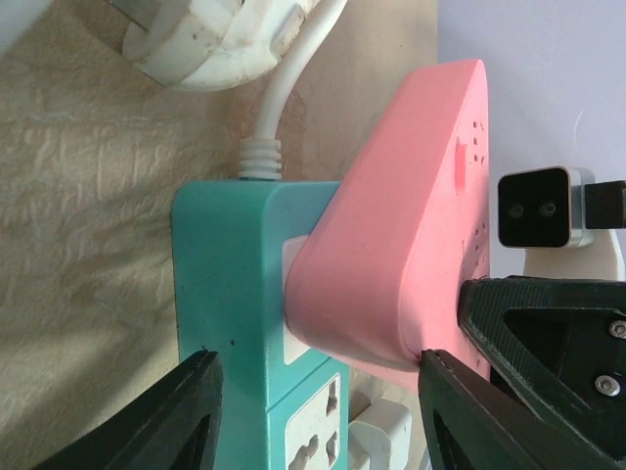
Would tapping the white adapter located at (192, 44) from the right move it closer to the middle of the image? No
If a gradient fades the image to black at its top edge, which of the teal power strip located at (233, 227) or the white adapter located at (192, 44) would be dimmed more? The white adapter
